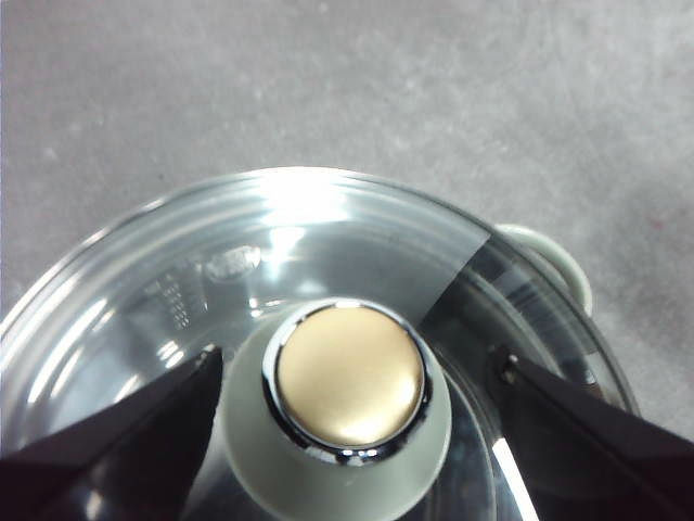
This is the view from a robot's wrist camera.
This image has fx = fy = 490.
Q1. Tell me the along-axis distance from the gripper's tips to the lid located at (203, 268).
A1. approximately 0.094 m

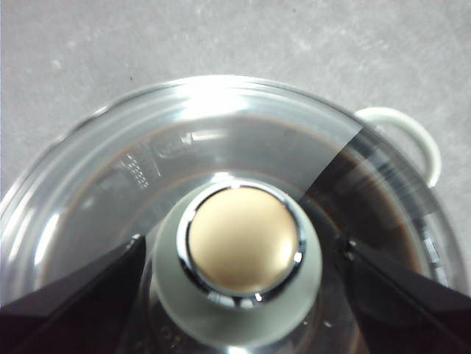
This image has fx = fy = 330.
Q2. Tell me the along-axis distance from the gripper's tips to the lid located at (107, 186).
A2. approximately 0.077 m

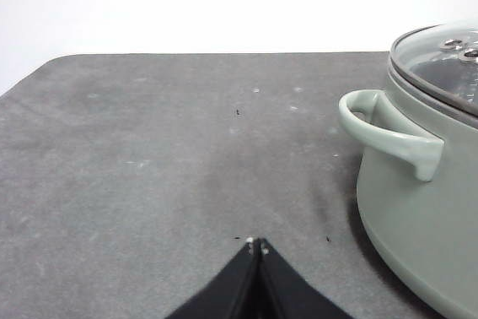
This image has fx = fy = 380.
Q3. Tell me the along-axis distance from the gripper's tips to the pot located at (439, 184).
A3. approximately 0.070 m

